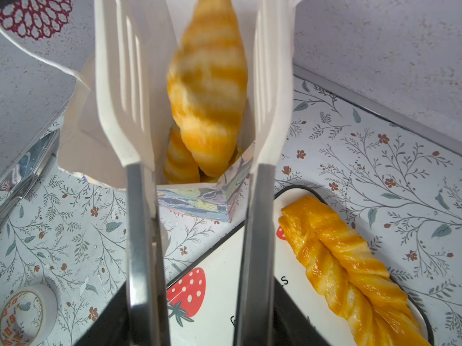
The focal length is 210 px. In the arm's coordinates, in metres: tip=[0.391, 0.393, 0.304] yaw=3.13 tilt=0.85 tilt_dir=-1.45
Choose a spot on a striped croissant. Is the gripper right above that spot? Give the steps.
Striped croissant: at (209, 84)
Where the gripper would land: (227, 255)
Error right in the picture ~ 0.001 m
Error up in the picture ~ 0.127 m
Picture right, in the arm's axes = (cos(yaw), sin(yaw)) = (cos(3.13), sin(3.13)) = (-1.000, 0.012)
Picture up, in the arm's axes = (-sin(yaw), cos(yaw)) = (-0.012, -1.000)
Move = error right * picture right + error up * picture up = 0.001 * (-1.000, 0.012) + 0.127 * (-0.012, -1.000) = (-0.003, -0.127) m
Goal = tip + move = (0.391, 0.393) + (-0.003, -0.127) = (0.388, 0.266) m
Length of the move = sqrt((-0.003)**2 + (-0.127)**2) = 0.127 m
Lined up (within 0.02 m)? 0.127 >= 0.02, so no
